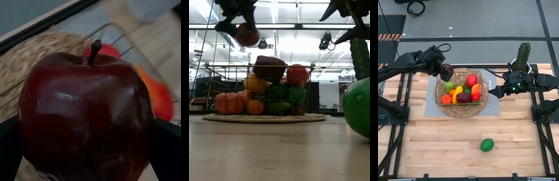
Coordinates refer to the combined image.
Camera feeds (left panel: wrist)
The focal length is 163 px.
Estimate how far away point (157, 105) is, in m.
0.262
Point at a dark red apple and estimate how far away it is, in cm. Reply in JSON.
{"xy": [83, 113], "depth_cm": 6.9}
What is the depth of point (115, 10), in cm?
48.3
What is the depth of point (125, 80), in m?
0.074
